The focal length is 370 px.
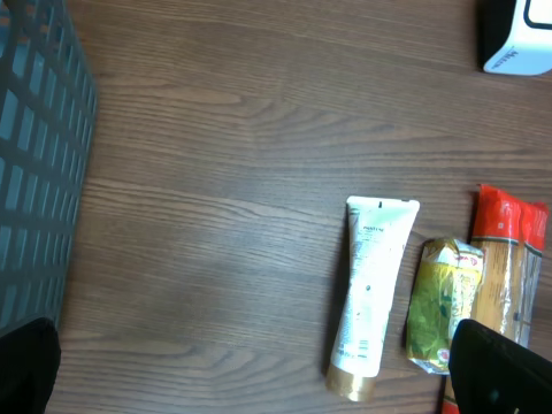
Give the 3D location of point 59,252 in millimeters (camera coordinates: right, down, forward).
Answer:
(-190, 40, 312)

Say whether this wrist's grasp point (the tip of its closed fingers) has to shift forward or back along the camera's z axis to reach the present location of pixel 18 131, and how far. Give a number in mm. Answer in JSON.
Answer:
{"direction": "forward", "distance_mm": 107}

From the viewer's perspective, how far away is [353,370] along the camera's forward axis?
0.366 meters

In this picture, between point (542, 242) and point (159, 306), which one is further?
point (542, 242)

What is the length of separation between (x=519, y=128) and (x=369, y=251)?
273 millimetres

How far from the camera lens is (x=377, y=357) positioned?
1.223 ft

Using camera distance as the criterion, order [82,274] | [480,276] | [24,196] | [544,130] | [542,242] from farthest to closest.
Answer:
[544,130] → [542,242] → [480,276] → [82,274] → [24,196]

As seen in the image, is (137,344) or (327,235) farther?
(327,235)

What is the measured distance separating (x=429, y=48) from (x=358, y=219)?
0.246 m

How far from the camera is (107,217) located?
1.273ft

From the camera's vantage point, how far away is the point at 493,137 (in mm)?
482

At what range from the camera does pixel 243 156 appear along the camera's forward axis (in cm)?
42.2

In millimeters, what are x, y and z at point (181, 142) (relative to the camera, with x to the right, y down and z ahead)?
(-107, -73, 412)

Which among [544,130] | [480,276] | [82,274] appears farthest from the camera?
[544,130]

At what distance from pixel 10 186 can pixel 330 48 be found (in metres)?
0.382

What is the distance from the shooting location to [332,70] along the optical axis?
1.494 feet

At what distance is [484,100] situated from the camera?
486 millimetres

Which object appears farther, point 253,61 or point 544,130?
point 544,130

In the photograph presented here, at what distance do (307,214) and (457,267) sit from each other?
0.537ft

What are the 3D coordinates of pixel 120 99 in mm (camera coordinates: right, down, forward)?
(-175, -120, 406)

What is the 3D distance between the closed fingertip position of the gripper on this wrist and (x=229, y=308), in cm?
31.6

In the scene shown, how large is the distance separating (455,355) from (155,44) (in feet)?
1.436

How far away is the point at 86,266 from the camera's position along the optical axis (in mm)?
378

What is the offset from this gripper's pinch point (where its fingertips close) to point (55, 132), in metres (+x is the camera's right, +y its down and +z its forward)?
(-0.153, -0.088, 0.165)

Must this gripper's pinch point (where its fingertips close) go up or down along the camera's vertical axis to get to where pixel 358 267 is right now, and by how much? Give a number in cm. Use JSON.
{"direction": "down", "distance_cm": 2.8}

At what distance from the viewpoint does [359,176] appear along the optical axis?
444 mm

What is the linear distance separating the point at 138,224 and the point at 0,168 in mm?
209
